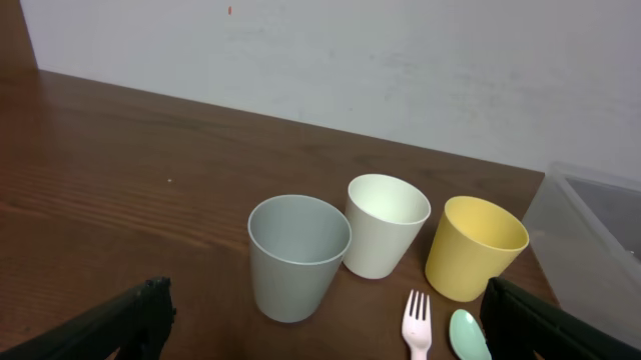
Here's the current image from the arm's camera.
(1) To move the cup closer to the middle of the picture, which way would it have to go, left or right?
Options: left | right
Solution: left
(2) With a left-right mirroring error, which side of the gripper would the cup show up on in the camera image, right or left?
Options: right | left
Solution: left
(3) Would the container at (582, 220) mostly fit inside a crop of the image's right half?
Options: no | yes
Solution: yes
